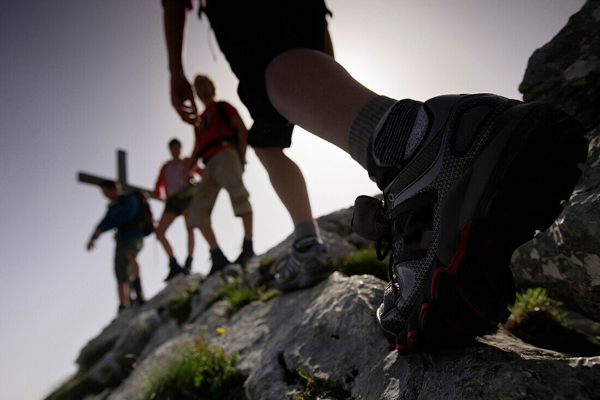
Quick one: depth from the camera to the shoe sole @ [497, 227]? Roughly 32.9 centimetres.
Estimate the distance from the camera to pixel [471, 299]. 32.9 centimetres.
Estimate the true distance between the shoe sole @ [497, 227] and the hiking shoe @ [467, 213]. That's roughly 2.8 centimetres.
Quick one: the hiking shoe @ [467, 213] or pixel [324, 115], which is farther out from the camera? Pixel [324, 115], it's more distant.
